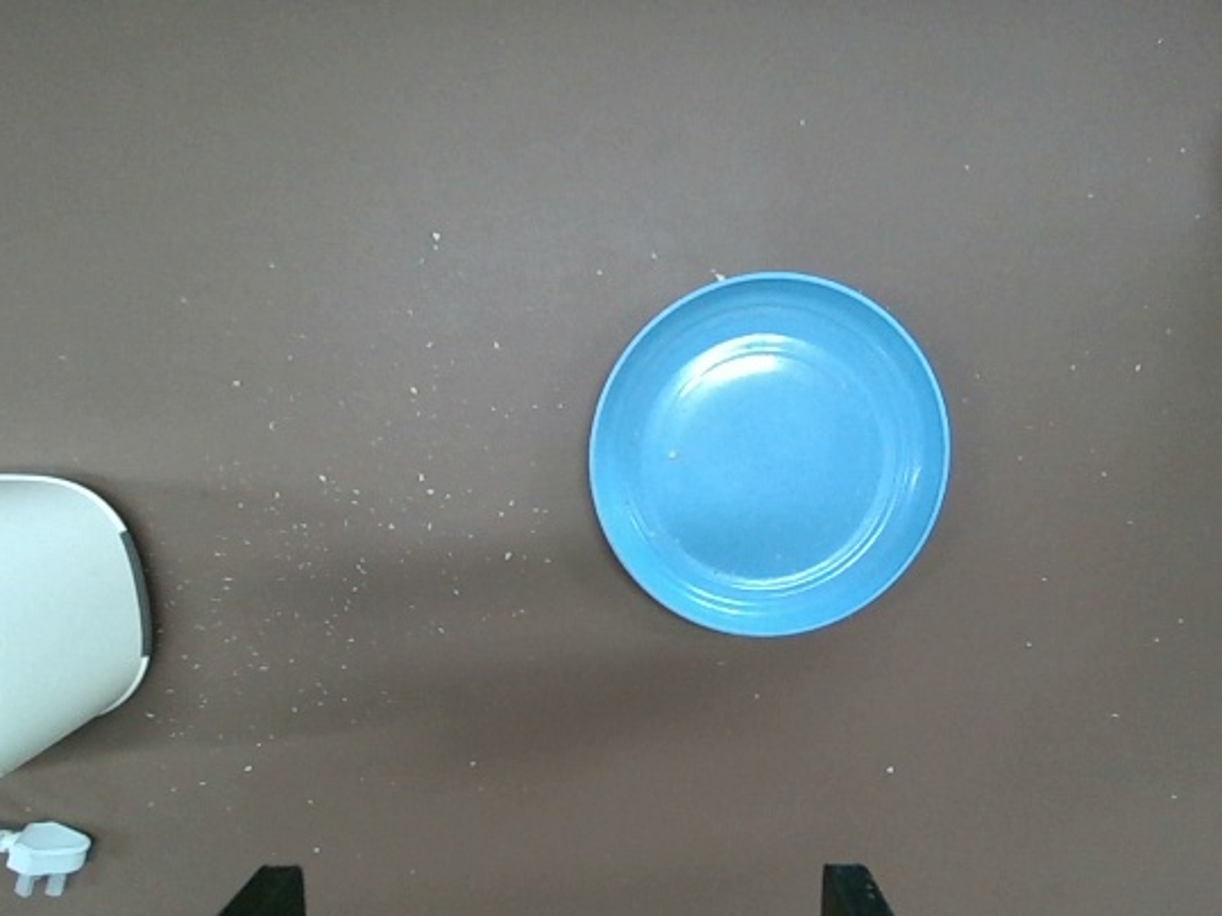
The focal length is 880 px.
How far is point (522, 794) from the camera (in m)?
0.53
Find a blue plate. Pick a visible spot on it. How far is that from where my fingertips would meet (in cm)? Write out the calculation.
Where the fingertips would meet: at (567, 885), depth: about 16.4 cm
Blue plate: at (774, 447), depth: about 49.6 cm
Forward = object depth - fingertip depth = 49.6 - 16.4 = 33.2 cm
Right of the fingertips: about 9.6 cm
Down from the fingertips: about -12.2 cm
Total distance = sqrt(forward^2 + right^2 + down^2) = sqrt(33.2^2 + 9.6^2 + (-12.2)^2) = 36.7 cm
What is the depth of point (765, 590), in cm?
50.6
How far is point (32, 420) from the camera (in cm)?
47.0
